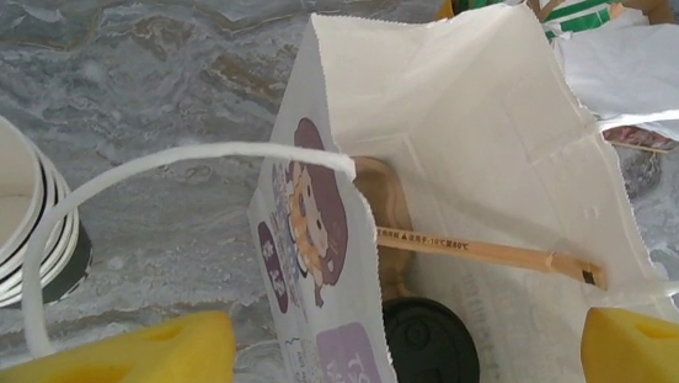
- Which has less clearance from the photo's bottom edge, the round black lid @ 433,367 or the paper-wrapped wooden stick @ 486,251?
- the round black lid
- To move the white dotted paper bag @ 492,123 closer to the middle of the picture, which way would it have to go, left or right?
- left
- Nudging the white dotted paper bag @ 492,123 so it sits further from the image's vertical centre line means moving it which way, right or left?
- right
